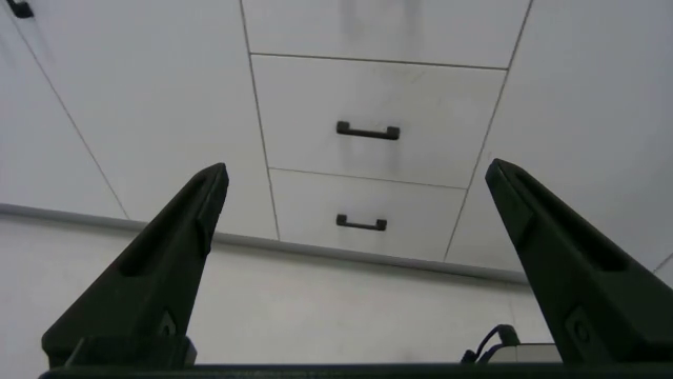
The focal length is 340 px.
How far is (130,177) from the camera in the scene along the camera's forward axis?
747 millimetres

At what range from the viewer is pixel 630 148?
51.2 cm

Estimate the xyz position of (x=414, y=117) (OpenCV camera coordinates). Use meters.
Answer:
(0.122, -0.126, 0.533)

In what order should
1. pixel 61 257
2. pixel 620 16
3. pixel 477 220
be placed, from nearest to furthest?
pixel 620 16 < pixel 477 220 < pixel 61 257

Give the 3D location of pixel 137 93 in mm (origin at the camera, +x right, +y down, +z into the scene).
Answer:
(-353, -187, 600)

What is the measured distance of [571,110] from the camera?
1.590 feet

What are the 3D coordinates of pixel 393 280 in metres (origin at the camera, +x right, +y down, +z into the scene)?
(0.135, 0.195, 0.815)

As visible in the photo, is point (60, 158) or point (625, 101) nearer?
point (625, 101)

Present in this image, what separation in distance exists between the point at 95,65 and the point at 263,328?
0.60 m

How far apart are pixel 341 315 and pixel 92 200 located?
66.5 cm

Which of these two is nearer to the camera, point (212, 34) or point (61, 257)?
point (212, 34)

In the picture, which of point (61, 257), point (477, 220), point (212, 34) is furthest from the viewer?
point (61, 257)

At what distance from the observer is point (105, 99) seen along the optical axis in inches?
24.51

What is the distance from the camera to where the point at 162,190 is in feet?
2.46

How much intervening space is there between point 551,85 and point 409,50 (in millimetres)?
201

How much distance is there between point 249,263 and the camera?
85.5 cm

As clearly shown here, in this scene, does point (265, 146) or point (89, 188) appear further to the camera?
point (89, 188)

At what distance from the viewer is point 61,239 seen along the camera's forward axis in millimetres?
915

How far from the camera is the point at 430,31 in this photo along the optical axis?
45.0 cm

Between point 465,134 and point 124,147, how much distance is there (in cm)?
65.3

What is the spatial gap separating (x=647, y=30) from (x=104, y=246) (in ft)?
3.77

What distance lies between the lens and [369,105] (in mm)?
535

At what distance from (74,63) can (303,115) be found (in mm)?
414
